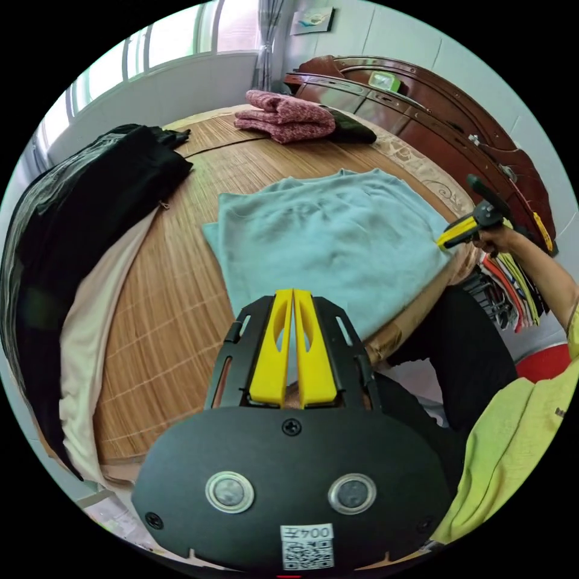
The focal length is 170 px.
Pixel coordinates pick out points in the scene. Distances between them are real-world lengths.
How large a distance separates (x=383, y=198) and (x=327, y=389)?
45.7 cm

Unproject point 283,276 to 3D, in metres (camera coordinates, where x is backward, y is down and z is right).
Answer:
(-0.241, -0.026, -0.011)

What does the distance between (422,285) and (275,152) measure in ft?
1.847

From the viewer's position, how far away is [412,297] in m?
0.249

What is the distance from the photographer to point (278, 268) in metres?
0.247

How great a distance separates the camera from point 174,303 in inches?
9.15

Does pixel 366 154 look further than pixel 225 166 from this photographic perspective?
Yes

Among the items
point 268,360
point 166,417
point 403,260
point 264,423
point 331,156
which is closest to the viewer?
point 264,423

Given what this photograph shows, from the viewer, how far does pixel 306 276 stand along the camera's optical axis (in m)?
0.242

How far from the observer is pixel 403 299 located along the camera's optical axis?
241 mm

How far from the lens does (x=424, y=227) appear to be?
0.336 m

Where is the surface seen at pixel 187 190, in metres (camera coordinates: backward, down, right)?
(-0.341, -0.269, -0.267)

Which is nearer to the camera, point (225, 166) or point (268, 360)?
point (268, 360)

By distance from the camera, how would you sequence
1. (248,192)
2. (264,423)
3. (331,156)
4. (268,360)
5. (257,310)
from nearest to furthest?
(264,423) < (268,360) < (257,310) < (248,192) < (331,156)

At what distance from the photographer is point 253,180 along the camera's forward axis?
0.368 m

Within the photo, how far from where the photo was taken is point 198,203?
32.3cm

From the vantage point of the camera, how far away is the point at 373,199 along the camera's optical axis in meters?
0.333

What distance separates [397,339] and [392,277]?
4.23 inches

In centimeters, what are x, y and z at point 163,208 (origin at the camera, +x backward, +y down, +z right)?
(-31.0, -20.7, -31.1)

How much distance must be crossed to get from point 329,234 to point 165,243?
12.34 inches

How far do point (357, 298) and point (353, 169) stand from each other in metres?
0.485

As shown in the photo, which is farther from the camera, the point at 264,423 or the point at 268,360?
the point at 268,360

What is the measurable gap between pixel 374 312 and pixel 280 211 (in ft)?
0.783
